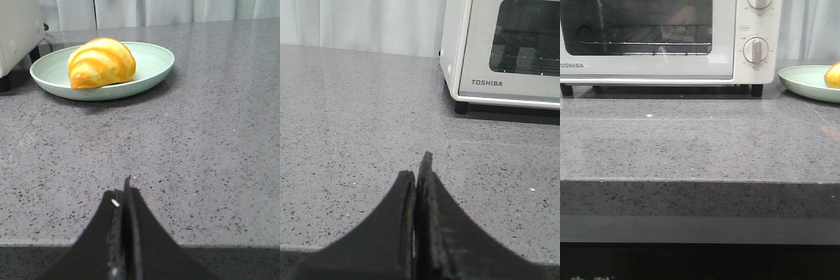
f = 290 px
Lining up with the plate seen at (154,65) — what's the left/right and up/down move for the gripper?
Right: 1.9 inches, up: 0.7 inches.

